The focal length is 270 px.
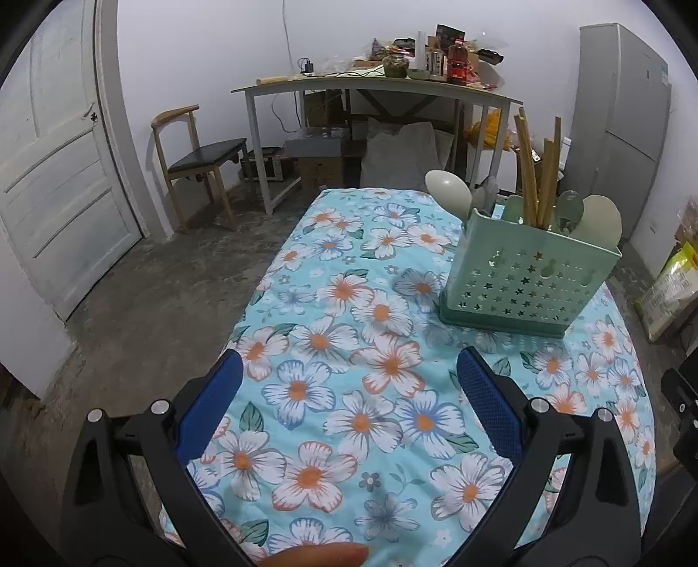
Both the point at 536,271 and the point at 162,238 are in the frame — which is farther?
the point at 162,238

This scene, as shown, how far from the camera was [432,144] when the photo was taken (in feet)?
4.465

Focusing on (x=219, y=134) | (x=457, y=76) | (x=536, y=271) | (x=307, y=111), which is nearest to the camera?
(x=536, y=271)

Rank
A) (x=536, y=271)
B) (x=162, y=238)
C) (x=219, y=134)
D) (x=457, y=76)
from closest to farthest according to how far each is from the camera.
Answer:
(x=536, y=271), (x=457, y=76), (x=162, y=238), (x=219, y=134)

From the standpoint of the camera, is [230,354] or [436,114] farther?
[436,114]

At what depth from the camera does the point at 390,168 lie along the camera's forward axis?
4.550 feet

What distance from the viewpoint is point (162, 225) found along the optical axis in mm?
1262

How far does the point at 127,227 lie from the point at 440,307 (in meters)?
1.768

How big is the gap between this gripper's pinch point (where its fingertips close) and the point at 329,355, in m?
0.133

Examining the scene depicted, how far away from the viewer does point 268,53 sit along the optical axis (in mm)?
1557

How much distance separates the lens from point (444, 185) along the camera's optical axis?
23.9cm

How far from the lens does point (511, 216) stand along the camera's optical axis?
24.7cm

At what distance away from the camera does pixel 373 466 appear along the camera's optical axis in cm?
17.8

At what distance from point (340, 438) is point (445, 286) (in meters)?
0.208

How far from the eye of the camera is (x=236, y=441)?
0.189 meters

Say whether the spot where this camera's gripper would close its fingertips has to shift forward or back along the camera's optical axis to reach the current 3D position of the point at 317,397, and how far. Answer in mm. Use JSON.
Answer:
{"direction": "forward", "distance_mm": 94}

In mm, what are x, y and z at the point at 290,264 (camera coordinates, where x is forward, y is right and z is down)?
(368, -84, -18)

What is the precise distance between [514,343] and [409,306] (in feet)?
0.436

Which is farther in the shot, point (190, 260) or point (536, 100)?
point (536, 100)

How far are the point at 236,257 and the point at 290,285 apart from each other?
3.093 feet

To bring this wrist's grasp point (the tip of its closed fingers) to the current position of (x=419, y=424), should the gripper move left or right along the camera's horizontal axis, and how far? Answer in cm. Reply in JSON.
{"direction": "right", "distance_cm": 6.1}

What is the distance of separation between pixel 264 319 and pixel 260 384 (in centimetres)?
8.7

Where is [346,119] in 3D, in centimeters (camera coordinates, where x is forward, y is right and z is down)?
(182.7, -3.5, -122.4)

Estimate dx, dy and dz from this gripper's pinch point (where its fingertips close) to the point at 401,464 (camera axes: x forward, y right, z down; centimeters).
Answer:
(4.7, 4.2, 11.9)

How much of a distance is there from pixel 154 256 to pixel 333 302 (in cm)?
140.6

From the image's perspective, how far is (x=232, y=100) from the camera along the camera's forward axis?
1436 mm

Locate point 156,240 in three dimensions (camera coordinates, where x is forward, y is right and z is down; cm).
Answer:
(130.9, -117.7, -22.5)
